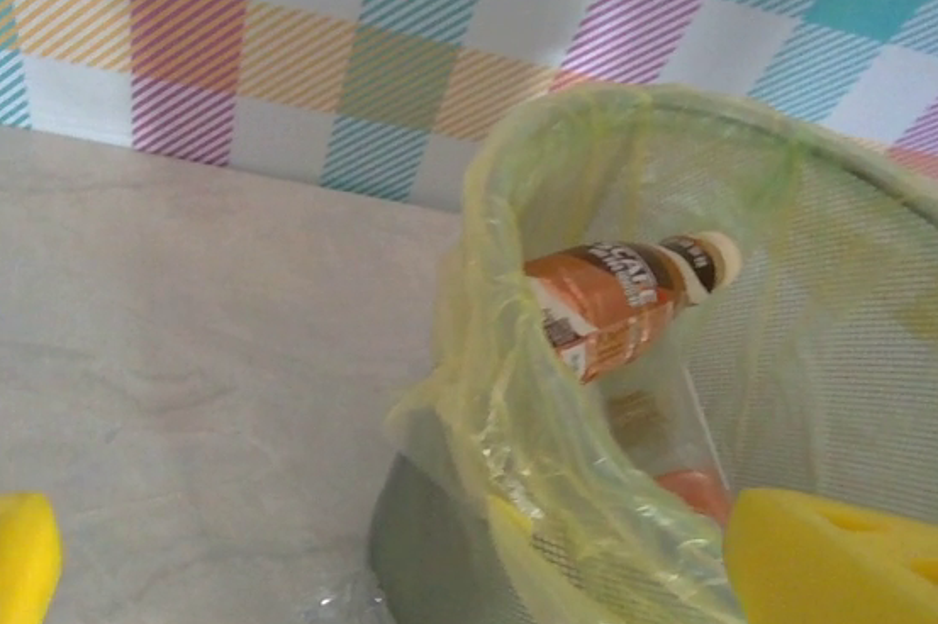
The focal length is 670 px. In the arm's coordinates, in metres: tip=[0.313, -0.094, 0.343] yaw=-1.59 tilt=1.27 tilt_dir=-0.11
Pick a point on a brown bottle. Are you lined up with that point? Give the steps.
Brown bottle: at (608, 304)
Spot straight below the gripper: below the image
Offset right in the image ≈ 0.118 m
Offset up in the image ≈ 0.147 m
Image right, in the arm's axes = (cos(yaw), sin(yaw)) = (cos(-1.59), sin(-1.59)) = (-0.019, -1.000)
Image up, in the arm's axes = (-sin(yaw), cos(yaw)) = (1.000, -0.019)
Move = offset right × image right + offset up × image up = 0.118 × (-0.019, -1.000) + 0.147 × (1.000, -0.019) = (0.145, -0.121) m
New position = tip + move = (0.313, -0.094) + (0.145, -0.121) = (0.458, -0.215) m
Distance to move = √(0.145² + (-0.121)²) = 0.189 m
Lined up (within 0.02 m)? 0.189 ≥ 0.02, so no
